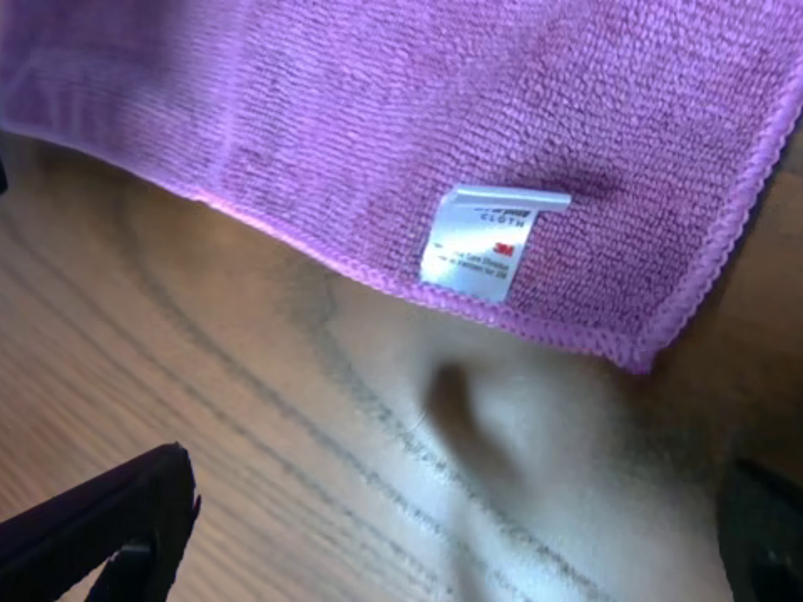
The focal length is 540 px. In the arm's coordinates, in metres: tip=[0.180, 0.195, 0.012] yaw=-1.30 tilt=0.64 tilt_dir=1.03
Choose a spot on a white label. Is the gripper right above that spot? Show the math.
White label: at (484, 243)
Where the gripper would land: (509, 459)
Error right in the picture ≈ -0.001 m
Error up in the picture ≈ 0.046 m
Picture right, in the arm's axes = (cos(yaw), sin(yaw)) = (cos(-1.30), sin(-1.30)) = (0.267, -0.964)
Picture up, in the arm's axes = (-sin(yaw), cos(yaw)) = (0.964, 0.267)
Move = error right * picture right + error up * picture up = -0.001 * (0.267, -0.964) + 0.046 * (0.964, 0.267) = (0.044, 0.013) m
Goal = tip + move = (0.180, 0.195) + (0.044, 0.013) = (0.224, 0.208) m
Length of the move = sqrt(0.044^2 + 0.013^2) = 0.046 m
Lined up (within 0.02 m)? 0.046 >= 0.02, so no
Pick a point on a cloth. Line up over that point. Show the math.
Cloth: at (392, 116)
Where the gripper would land: (509, 459)
Error right in the picture ≈ -0.025 m
Error up in the picture ≈ 0.077 m
Picture right, in the arm's axes = (cos(yaw), sin(yaw)) = (cos(-1.30), sin(-1.30)) = (0.267, -0.964)
Picture up, in the arm's axes = (-sin(yaw), cos(yaw)) = (0.964, 0.267)
Move = error right * picture right + error up * picture up = -0.025 * (0.267, -0.964) + 0.077 * (0.964, 0.267) = (0.068, 0.045) m
Goal = tip + move = (0.180, 0.195) + (0.068, 0.045) = (0.248, 0.240) m
Length of the move = sqrt(0.068^2 + 0.045^2) = 0.082 m
Lined up before moving (within 0.02 m)? 0.082 >= 0.02, so no
